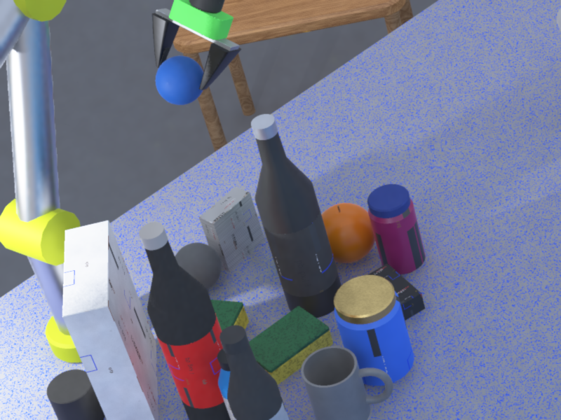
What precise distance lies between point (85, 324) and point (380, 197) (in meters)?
0.435

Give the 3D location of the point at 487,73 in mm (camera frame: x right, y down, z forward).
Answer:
(312, -207, 2555)

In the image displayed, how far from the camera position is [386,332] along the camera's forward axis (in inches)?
80.55

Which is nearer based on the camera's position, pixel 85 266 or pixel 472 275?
pixel 85 266

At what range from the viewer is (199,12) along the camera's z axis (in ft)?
7.319

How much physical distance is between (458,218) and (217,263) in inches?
13.15

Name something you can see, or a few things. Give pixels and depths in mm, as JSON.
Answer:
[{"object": "ball", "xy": [200, 262], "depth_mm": 2279}, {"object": "box", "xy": [109, 324], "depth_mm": 2017}]

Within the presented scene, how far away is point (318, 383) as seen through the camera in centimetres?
208.1

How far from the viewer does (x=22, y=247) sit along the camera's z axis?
7.072 feet

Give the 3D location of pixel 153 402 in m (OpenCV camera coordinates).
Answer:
(-0.160, 0.244, 2.145)

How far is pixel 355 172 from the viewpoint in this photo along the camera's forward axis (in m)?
2.444

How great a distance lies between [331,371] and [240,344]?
8.97 inches

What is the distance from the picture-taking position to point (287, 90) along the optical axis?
373.5cm

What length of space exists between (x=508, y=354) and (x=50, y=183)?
61.1 centimetres

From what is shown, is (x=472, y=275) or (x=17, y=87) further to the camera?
(x=472, y=275)

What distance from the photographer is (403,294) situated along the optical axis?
7.151 ft

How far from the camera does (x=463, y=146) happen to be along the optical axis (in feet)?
7.980

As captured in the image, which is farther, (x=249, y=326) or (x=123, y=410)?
(x=249, y=326)
